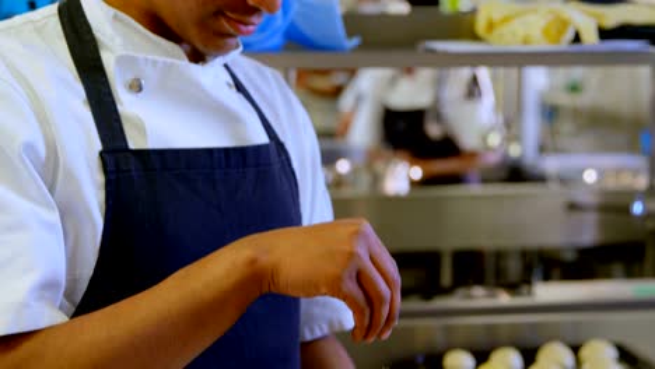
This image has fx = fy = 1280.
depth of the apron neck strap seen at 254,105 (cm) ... 163.7
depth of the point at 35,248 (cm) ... 125.7
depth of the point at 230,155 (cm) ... 151.0
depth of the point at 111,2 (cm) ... 147.1
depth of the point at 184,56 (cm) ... 150.9
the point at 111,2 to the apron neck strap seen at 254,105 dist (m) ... 0.251
